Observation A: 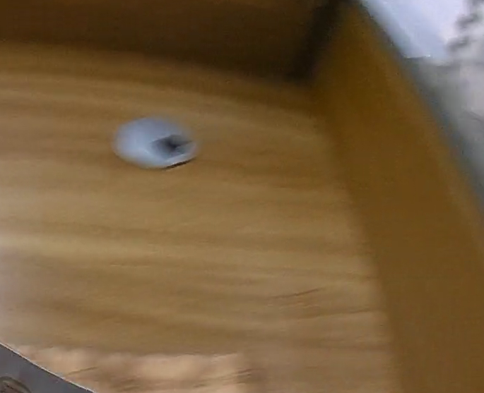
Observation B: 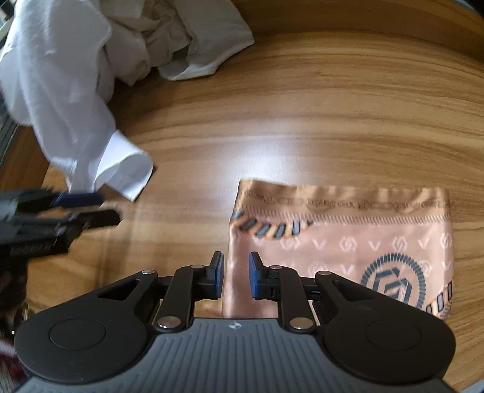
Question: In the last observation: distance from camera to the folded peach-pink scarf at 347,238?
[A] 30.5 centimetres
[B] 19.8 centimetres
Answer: B

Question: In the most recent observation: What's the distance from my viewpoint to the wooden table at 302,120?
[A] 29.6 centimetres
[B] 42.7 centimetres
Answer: A

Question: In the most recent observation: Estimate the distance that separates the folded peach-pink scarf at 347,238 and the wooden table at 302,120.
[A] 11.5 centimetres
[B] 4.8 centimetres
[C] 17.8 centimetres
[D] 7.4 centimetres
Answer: C

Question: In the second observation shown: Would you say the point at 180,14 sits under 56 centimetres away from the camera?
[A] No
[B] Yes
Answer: B

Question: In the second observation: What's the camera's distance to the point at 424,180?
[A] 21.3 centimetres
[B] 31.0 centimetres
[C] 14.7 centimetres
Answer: A

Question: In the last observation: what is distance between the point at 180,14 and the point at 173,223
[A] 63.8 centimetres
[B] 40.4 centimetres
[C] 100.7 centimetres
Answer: B

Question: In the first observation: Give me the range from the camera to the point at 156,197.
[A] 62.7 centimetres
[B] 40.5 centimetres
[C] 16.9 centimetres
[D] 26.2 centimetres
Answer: B

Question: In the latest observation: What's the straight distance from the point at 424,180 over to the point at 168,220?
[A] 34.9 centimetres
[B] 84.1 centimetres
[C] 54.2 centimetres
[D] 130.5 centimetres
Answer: A

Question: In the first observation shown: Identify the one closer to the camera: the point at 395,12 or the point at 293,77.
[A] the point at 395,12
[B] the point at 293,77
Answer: A

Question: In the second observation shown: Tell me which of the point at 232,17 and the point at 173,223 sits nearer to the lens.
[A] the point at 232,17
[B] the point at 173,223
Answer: B

